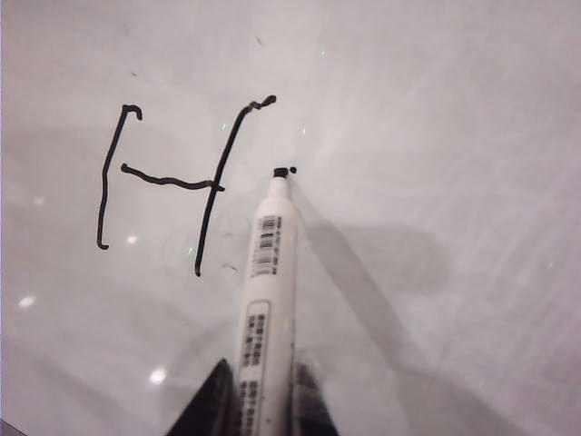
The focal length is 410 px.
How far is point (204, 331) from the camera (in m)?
0.20
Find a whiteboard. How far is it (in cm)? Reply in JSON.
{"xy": [424, 118], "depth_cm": 13.8}
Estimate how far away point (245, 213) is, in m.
0.17
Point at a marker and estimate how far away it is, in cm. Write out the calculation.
Position in the image: (265, 336)
Opposite edges: (242, 300), (294, 303)
Size in pixels = sqrt((294 - 242)^2 + (303 - 300)^2) = 52 px
Physical size: about 1.4 cm
Distance from the camera = focal length * physical size / size in pixels = 410 * 1.4 / 52 = 11.0 cm
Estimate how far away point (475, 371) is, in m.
0.16
